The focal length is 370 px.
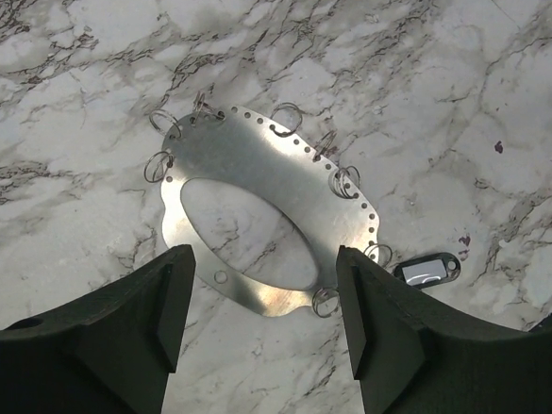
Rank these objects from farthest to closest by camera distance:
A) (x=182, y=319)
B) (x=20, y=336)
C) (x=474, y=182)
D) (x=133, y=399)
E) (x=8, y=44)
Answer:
(x=474, y=182)
(x=8, y=44)
(x=182, y=319)
(x=133, y=399)
(x=20, y=336)

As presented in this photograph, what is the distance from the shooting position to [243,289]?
0.843ft

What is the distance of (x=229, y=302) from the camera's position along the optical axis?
25.7 cm

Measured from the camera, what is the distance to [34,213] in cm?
23.8

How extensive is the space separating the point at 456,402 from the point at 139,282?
83 millimetres

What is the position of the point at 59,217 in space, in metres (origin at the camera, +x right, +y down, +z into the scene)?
(-0.141, 0.007, 0.241)

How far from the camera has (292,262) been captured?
0.263 m

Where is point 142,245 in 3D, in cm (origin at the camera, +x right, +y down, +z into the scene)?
(-8.9, 2.6, 24.8)

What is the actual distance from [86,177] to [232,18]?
14.8 centimetres

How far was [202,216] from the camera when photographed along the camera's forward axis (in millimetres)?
254

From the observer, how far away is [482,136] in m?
0.286

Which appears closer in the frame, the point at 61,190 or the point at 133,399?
the point at 133,399

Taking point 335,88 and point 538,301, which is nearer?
point 335,88

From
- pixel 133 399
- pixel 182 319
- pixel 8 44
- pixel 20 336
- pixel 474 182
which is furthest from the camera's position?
pixel 474 182

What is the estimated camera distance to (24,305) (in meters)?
0.237

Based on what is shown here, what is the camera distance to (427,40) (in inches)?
11.02

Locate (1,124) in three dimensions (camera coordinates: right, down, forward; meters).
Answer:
(-0.175, -0.053, 0.236)

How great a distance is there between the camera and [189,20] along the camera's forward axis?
0.254 metres

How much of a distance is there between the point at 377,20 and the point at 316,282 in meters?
0.200

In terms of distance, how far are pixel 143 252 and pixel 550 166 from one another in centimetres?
32.3

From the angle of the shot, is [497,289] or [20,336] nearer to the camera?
[20,336]

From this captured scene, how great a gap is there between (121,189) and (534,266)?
32.1 cm

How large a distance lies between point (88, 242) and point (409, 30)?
277mm
